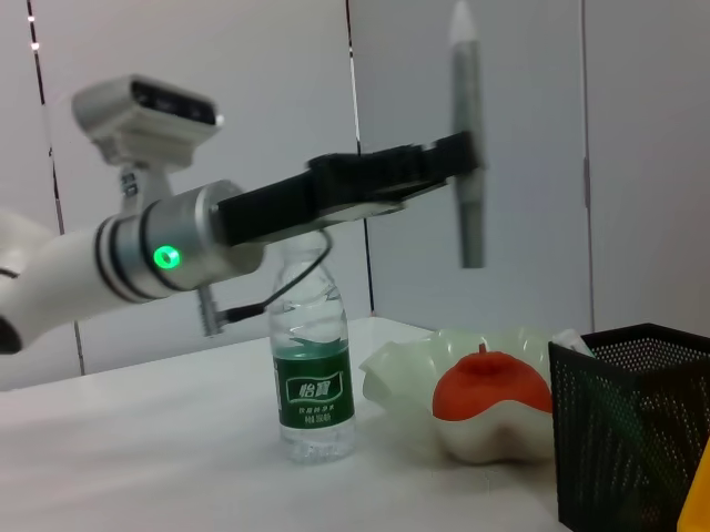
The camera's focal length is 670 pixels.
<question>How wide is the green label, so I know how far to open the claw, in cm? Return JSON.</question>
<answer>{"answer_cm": 5.6}</answer>
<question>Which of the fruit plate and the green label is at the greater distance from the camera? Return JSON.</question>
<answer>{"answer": "fruit plate"}</answer>
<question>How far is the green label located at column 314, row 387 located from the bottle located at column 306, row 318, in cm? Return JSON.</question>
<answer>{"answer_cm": 5.1}</answer>
